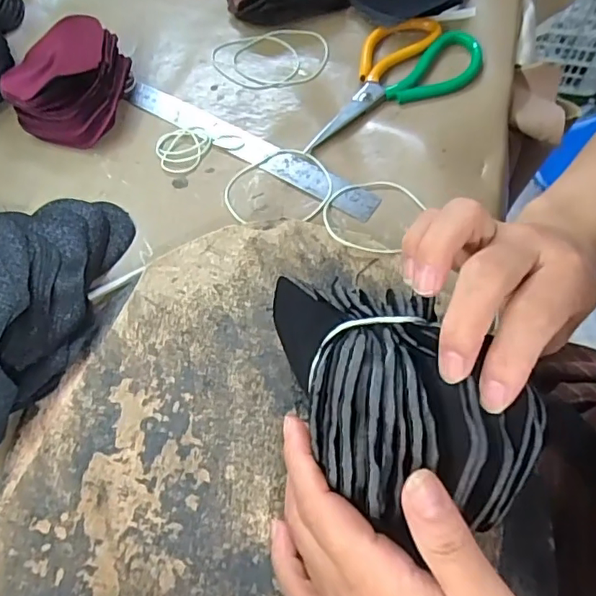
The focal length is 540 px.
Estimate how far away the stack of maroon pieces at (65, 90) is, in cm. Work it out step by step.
Endpoints: (23, 129), (116, 37)
True size ≈ 11.8 cm
Apparent size = √((116 − 23)² + (129 − 37)²) = 131 px
Depth = focal length × true size / apparent size = 540 × 11.8 / 131 = 48.6 cm
